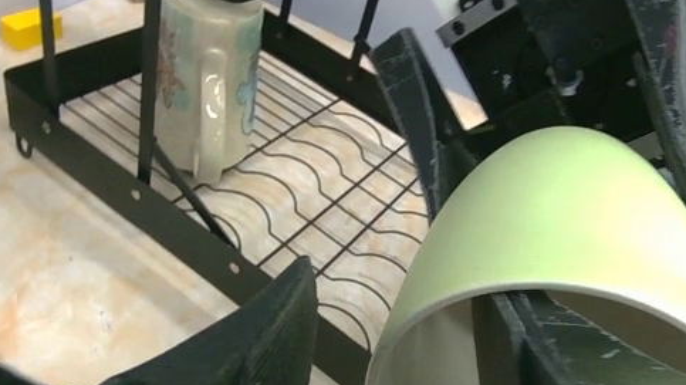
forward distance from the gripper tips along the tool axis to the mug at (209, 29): 29.2 cm
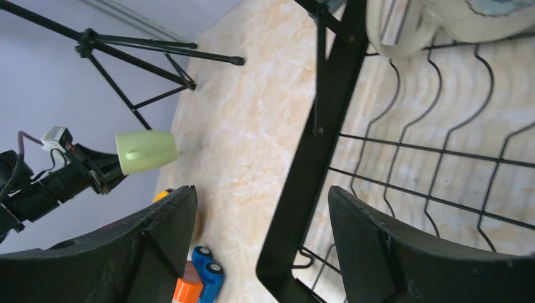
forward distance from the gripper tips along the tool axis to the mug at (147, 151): 24.8 cm
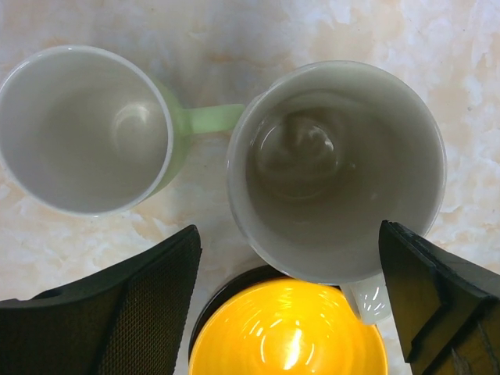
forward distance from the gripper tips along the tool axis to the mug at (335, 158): 11.1 cm
